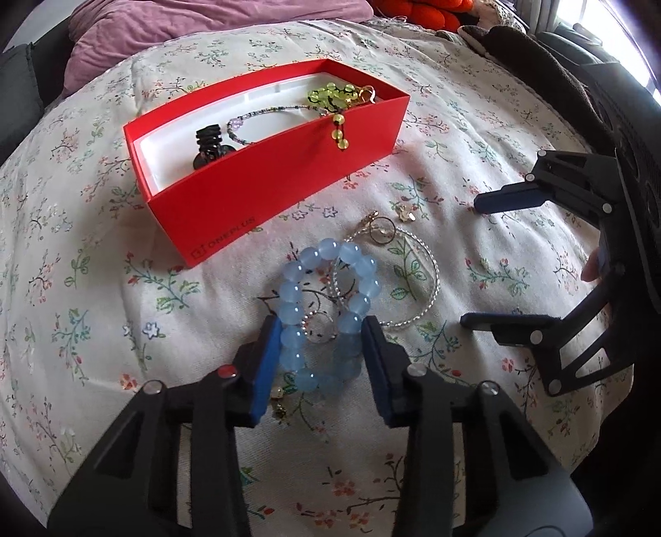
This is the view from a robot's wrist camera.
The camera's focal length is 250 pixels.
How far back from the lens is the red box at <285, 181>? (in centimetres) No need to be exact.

13 cm

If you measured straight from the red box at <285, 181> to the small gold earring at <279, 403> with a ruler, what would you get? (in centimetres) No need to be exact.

11 cm

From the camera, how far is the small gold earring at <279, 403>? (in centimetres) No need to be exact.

10 cm

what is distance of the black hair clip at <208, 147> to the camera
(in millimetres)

108 mm

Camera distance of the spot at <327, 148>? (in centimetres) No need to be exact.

13 cm

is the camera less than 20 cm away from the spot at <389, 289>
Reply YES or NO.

YES

